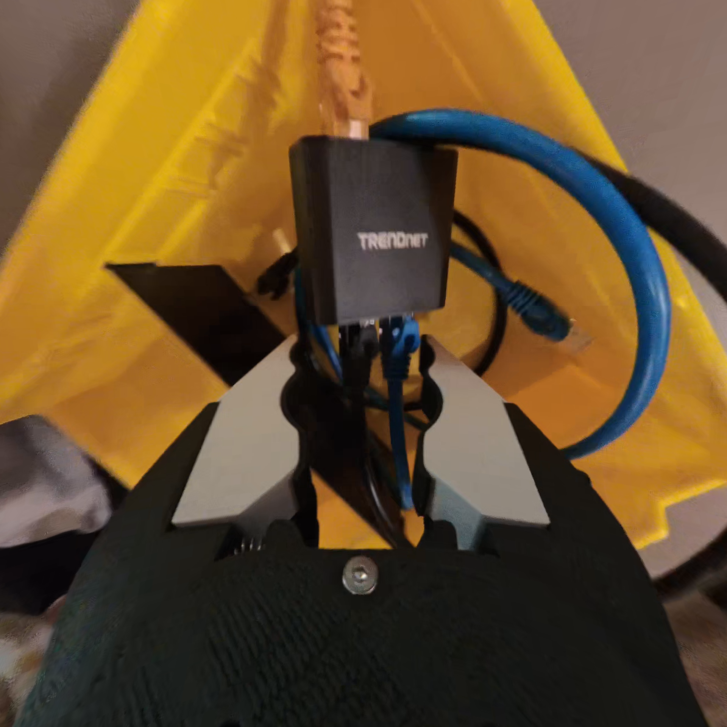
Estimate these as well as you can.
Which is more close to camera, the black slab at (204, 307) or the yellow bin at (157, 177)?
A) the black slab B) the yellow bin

B

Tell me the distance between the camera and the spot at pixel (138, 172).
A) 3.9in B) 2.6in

A

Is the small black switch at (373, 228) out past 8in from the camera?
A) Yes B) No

B

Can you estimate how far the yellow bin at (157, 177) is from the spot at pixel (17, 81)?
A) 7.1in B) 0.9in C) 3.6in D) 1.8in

A

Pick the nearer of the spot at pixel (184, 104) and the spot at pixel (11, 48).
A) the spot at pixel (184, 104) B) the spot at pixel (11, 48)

A

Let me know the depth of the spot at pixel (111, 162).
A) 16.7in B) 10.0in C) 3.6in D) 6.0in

C

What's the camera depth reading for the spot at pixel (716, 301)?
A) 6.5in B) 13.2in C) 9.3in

A

